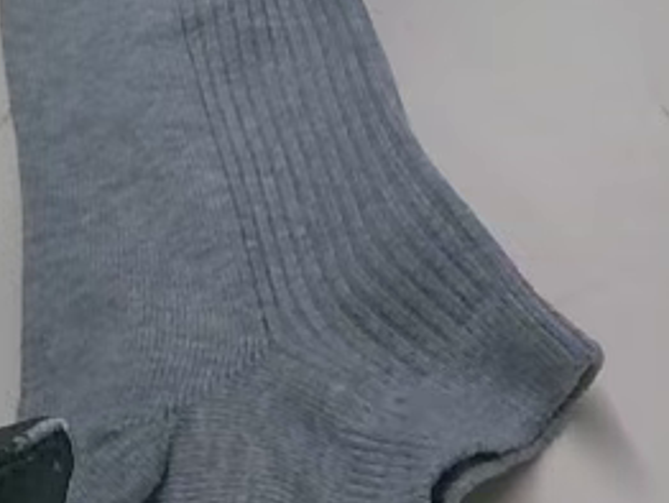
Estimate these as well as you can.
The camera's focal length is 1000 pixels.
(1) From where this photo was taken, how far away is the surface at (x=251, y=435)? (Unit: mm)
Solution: 147
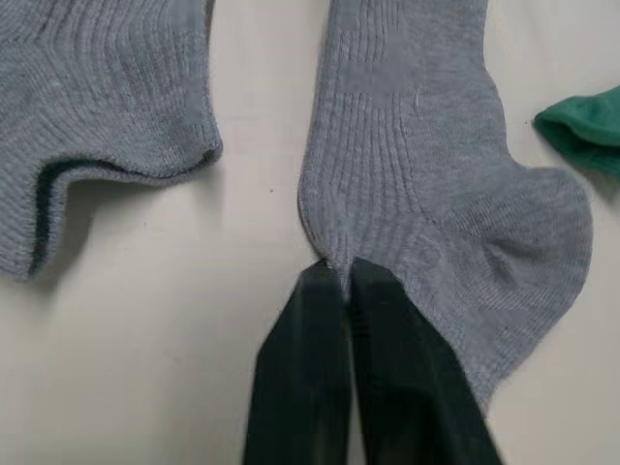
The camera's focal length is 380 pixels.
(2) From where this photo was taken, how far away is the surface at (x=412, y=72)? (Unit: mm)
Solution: 129
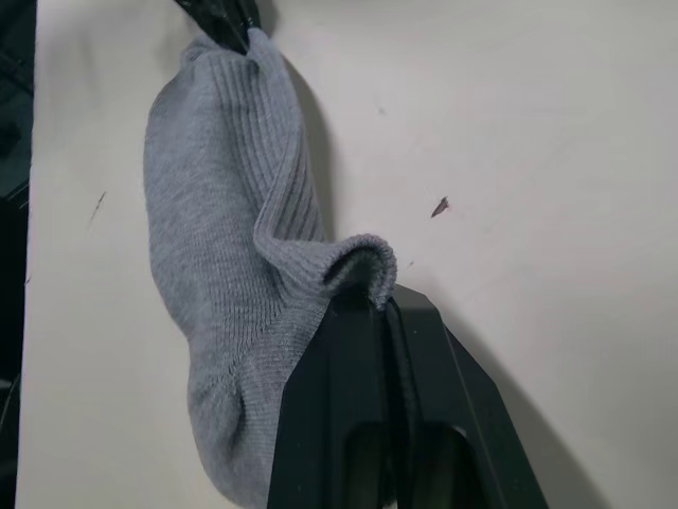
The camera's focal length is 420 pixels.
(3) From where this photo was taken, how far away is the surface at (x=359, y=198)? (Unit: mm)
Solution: 128
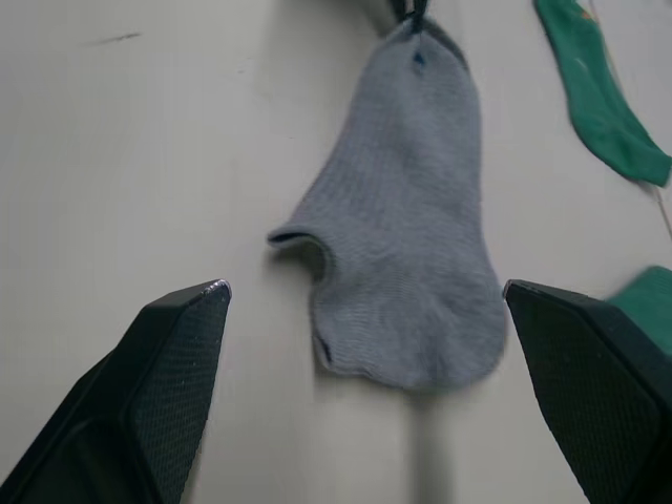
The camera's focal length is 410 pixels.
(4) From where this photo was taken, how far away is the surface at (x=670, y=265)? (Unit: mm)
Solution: 258
